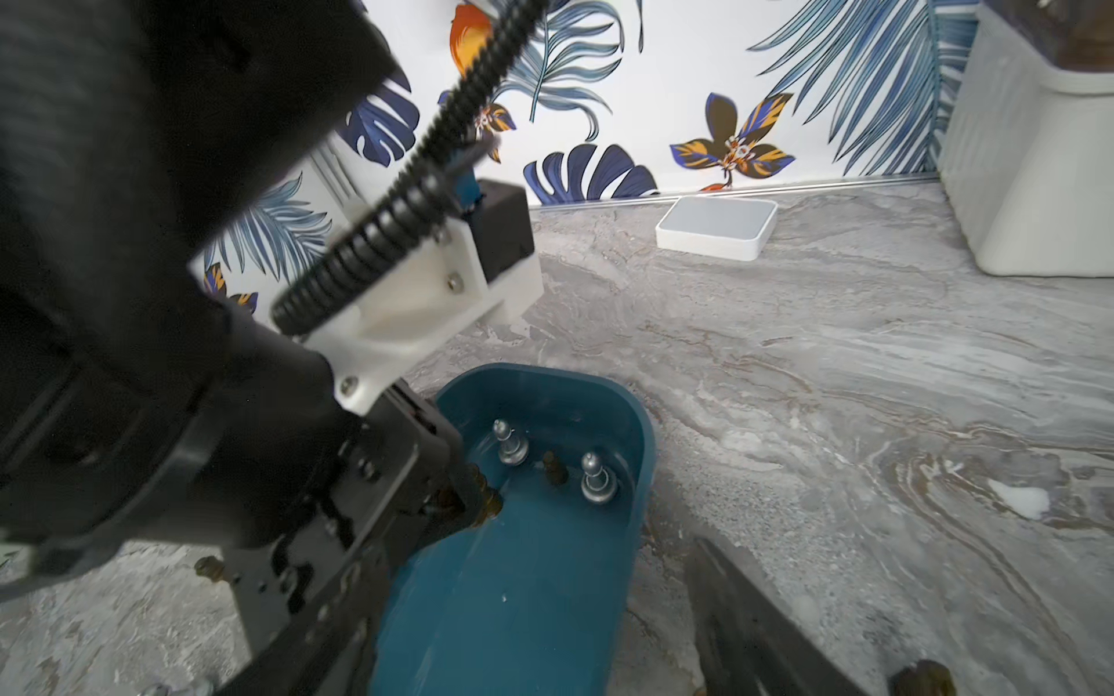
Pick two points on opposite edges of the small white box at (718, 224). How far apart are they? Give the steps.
True size ≈ 10.9 cm
Opposite edges: (663, 217), (770, 232)
Size in the image = sqrt((770 - 663)^2 + (232 - 217)^2) = 108 px
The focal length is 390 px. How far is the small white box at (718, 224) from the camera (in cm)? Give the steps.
Distance from the camera = focal length * true size / size in the image = 390 * 10.9 / 108 = 39.4 cm
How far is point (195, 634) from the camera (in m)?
0.290
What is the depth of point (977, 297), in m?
0.289
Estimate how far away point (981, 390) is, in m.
0.246
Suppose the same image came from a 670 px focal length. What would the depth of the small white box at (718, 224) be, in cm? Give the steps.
Distance from the camera = focal length * true size / size in the image = 670 * 10.9 / 108 = 67.6 cm
